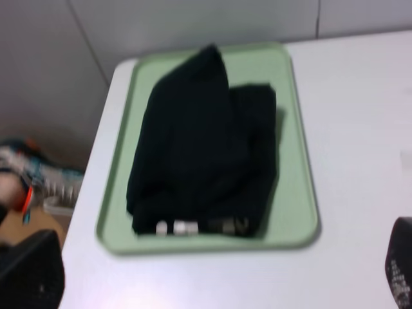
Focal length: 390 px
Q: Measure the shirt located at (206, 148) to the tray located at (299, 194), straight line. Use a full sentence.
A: The shirt located at (206, 148) and the tray located at (299, 194) are 12.0 centimeters apart.
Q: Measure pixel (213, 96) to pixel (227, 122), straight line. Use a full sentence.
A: Pixel (213, 96) and pixel (227, 122) are 5.3 centimeters apart.
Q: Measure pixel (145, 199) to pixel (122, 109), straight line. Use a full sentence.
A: Pixel (145, 199) and pixel (122, 109) are 19.9 centimeters apart.
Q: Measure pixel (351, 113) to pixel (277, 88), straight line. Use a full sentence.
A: Pixel (351, 113) and pixel (277, 88) are 11.1 centimeters apart.
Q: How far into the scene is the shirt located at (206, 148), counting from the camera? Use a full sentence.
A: The z-distance from the camera to the shirt located at (206, 148) is 45.6 centimeters.
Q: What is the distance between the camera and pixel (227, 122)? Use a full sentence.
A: Pixel (227, 122) is at a depth of 48.0 centimeters.
